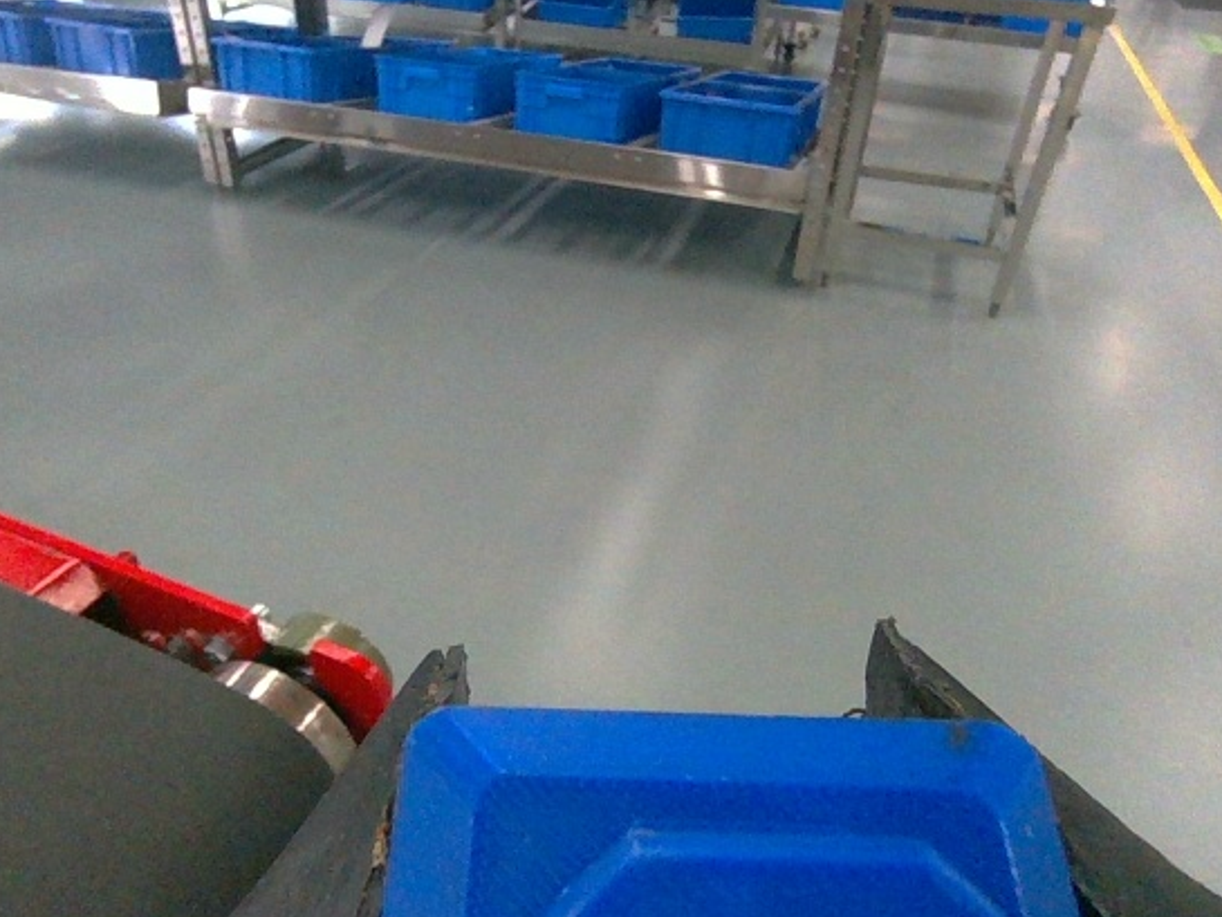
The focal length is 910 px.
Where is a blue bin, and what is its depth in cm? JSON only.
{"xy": [579, 850], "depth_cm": 6.0}
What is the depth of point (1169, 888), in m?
0.064
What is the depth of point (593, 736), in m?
0.065
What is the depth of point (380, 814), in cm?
6.8
